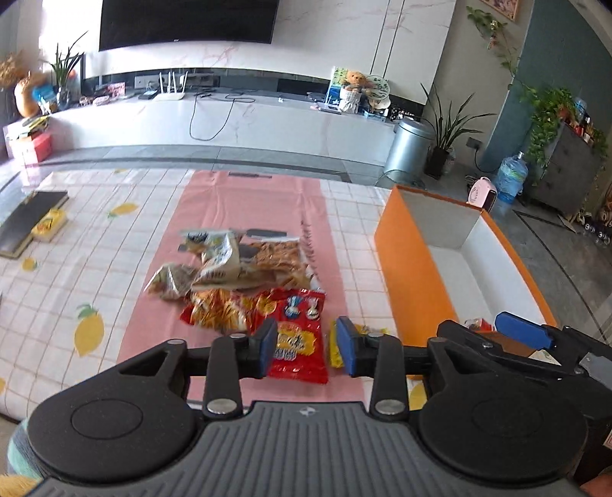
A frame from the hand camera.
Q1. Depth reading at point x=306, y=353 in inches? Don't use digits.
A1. Eleven inches

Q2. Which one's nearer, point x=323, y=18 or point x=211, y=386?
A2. Point x=211, y=386

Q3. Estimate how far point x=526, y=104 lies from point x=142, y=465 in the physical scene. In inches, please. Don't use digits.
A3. One hundred fifteen inches

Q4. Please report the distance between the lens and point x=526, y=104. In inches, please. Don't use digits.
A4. Sixty-seven inches

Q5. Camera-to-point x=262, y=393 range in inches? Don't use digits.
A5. Eleven inches

